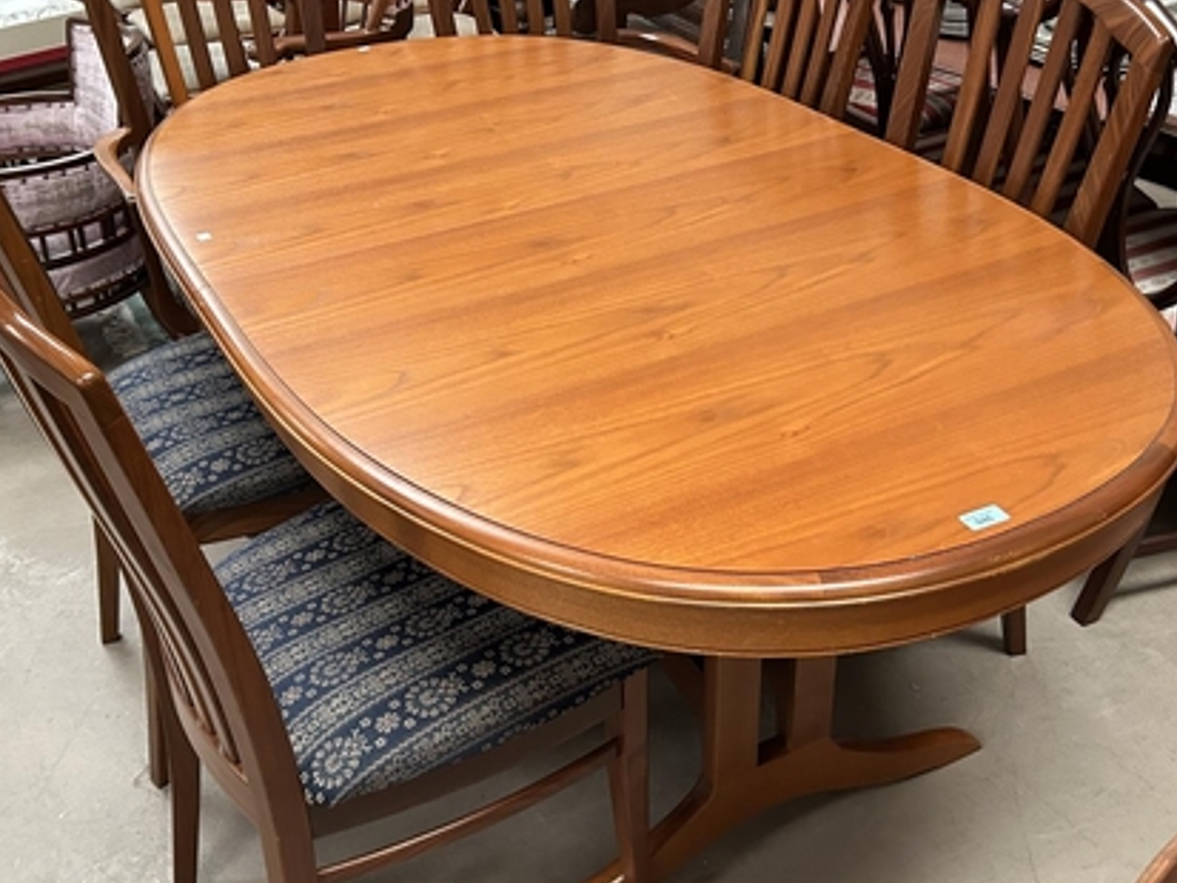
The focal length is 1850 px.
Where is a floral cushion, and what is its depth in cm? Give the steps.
Location: (400, 656)
Edges: (235, 605), (582, 702)
Size in pixels = sqrt((582 - 235)^2 + (702 - 605)^2) = 360 px
Physical size ≈ 39.1 cm
Depth = focal length * physical size / size in pixels = 1850 * 39.1 / 360 = 200.9 cm
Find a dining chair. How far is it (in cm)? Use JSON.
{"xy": [323, 662], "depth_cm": 199.0}
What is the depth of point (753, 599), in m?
1.724
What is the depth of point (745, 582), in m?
1.730
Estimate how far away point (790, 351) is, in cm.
199.4
